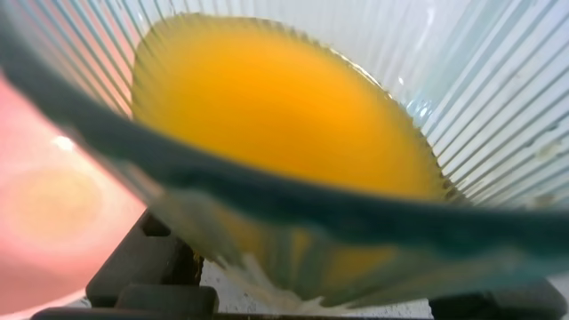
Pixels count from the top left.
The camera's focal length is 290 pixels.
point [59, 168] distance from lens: 19.4cm
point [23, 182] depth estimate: 18.1cm
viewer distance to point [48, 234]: 17.6cm
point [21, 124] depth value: 19.7cm
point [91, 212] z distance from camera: 19.1cm
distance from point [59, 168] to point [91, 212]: 3.8cm
